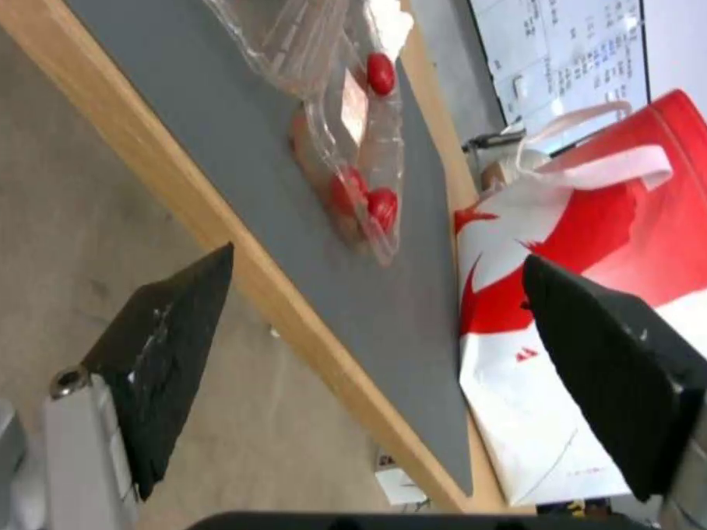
Is the spot at x=315, y=476 at a shallower depth than the tray at x=364, y=142? Answer in JSON.
Answer:
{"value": false}
which of the spot at x=342, y=463 and the spot at x=180, y=324 does the camera see from farther away
Answer in JSON.
Answer:
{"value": "spot at x=342, y=463"}
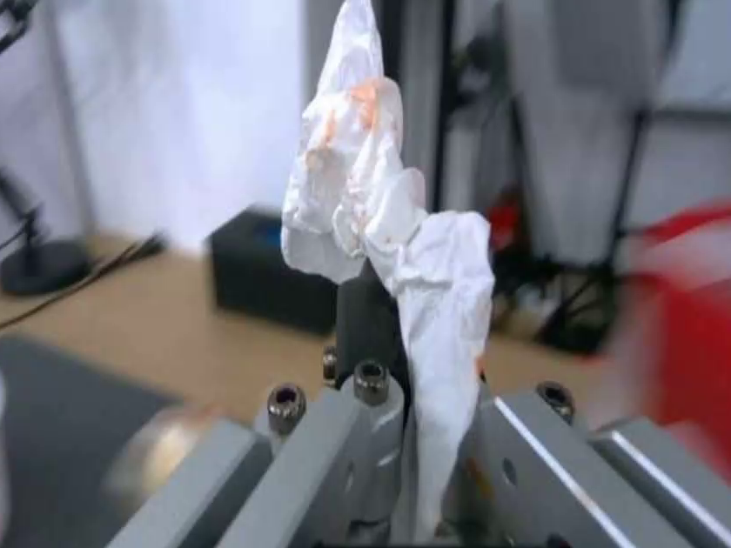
Is the spot at x=571, y=70 at a shallower depth than the spot at x=429, y=19? Answer in JSON.
Answer:
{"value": false}
which of the spot at x=688, y=277 and the spot at x=676, y=90 does the camera see from farther away
Answer in JSON.
Answer:
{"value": "spot at x=676, y=90"}
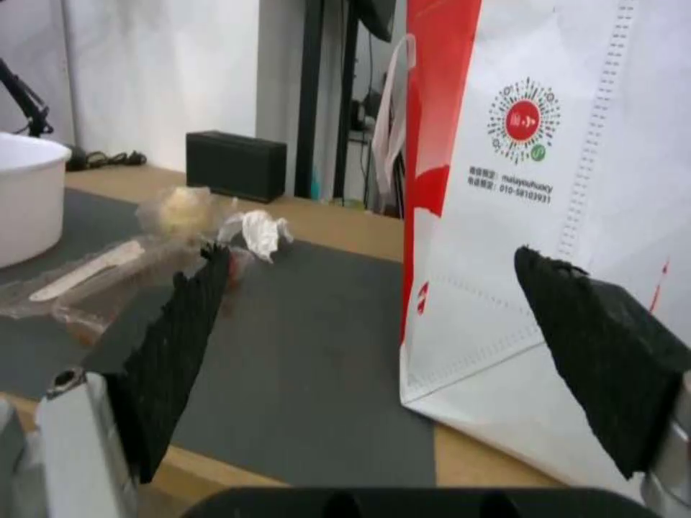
Is the spot at x=105, y=144 at a shallower depth than the takeout bag at x=548, y=180? Answer in JSON.
Answer:
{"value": false}
which of the spot at x=121, y=194 and the spot at x=137, y=463 does the camera see from farther away
Answer in JSON.
Answer:
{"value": "spot at x=121, y=194"}
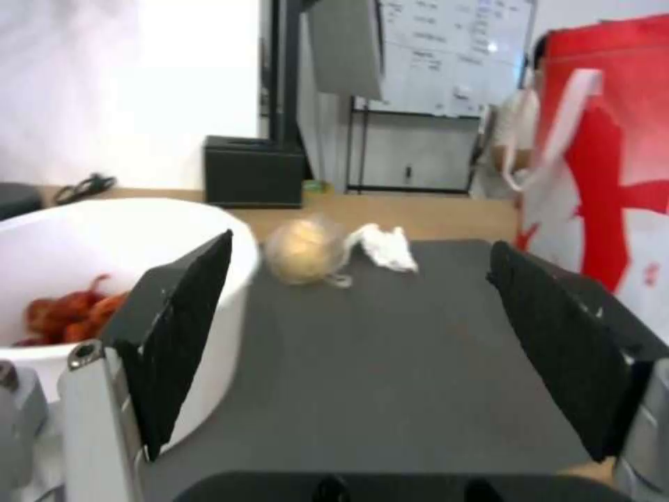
Is the bowl at x=41, y=279 at a shallower depth than the spot at x=539, y=159? Answer in JSON.
Answer:
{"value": true}
which of the spot at x=175, y=41 and the bag at x=303, y=252 does the camera see from farther away
Answer in JSON.
Answer:
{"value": "spot at x=175, y=41"}
